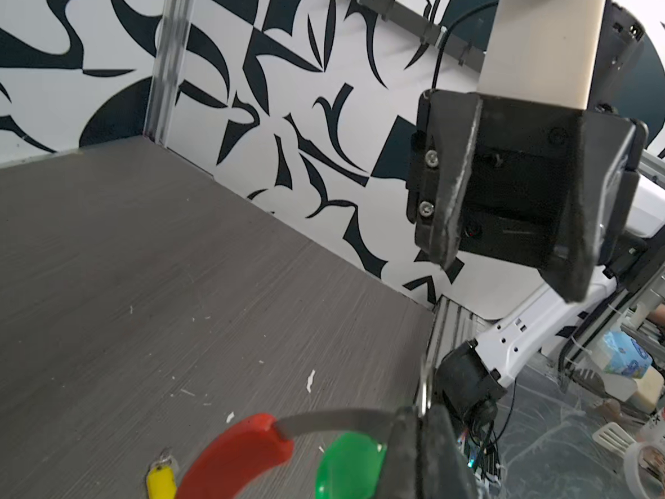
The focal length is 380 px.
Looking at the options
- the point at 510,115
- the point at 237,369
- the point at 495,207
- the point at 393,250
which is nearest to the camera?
the point at 510,115

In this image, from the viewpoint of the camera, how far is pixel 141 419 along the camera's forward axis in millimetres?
473

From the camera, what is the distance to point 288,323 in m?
0.635

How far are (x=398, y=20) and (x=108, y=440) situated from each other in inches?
25.84

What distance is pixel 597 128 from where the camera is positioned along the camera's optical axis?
0.123 m

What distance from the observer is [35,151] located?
0.757 m

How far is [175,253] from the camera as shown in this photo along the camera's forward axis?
0.669m

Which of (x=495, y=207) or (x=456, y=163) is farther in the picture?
(x=495, y=207)

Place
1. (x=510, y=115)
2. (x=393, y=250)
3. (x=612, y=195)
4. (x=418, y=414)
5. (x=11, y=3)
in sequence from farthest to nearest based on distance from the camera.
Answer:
(x=393, y=250)
(x=11, y=3)
(x=510, y=115)
(x=612, y=195)
(x=418, y=414)

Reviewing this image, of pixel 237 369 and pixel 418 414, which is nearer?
pixel 418 414

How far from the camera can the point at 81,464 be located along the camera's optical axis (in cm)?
43.1

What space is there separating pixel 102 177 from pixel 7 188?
12.0 cm

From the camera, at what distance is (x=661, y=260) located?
368mm

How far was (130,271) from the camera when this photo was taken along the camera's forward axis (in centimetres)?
61.7

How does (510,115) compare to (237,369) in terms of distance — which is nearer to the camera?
(510,115)

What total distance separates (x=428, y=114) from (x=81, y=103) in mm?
801

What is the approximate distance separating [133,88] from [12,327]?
1.672 ft

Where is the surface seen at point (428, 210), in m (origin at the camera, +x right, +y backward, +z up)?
(0.049, -0.181, 0.018)

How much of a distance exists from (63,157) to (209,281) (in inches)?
13.61

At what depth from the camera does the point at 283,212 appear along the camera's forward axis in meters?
0.907

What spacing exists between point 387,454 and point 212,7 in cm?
89.2

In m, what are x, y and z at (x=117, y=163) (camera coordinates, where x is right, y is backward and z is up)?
(-0.382, -0.799, 0.155)

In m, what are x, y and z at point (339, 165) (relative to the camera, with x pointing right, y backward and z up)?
(0.024, -0.804, 0.169)
